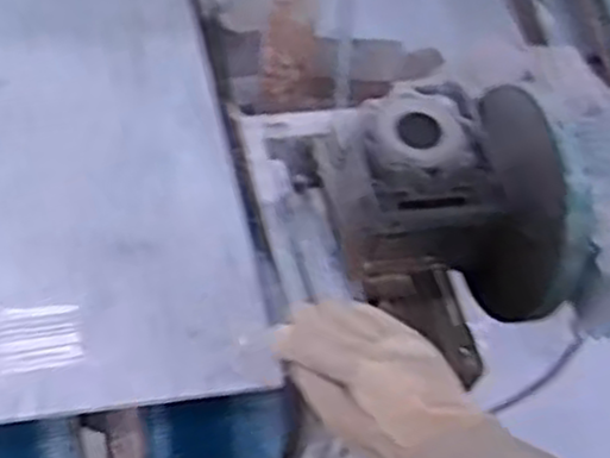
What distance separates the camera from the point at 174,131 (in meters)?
0.805

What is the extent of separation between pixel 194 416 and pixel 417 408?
20.2cm

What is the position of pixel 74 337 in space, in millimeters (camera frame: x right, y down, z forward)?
(-181, 84, 667)

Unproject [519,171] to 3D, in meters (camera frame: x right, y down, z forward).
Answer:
(0.160, -0.040, 0.723)

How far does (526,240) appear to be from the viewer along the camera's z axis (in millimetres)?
729

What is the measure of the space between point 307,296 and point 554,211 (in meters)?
0.214

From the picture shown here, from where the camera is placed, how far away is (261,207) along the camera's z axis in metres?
0.839

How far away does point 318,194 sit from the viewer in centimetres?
84.1

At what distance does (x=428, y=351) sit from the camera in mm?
666

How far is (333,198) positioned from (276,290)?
0.109 meters

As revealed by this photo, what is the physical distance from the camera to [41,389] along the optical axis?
642mm

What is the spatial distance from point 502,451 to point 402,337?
13.2 cm

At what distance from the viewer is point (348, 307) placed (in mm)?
713

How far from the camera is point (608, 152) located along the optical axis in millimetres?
747

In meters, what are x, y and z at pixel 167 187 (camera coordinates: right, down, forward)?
(-0.122, -0.035, 0.772)

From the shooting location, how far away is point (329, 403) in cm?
64.7
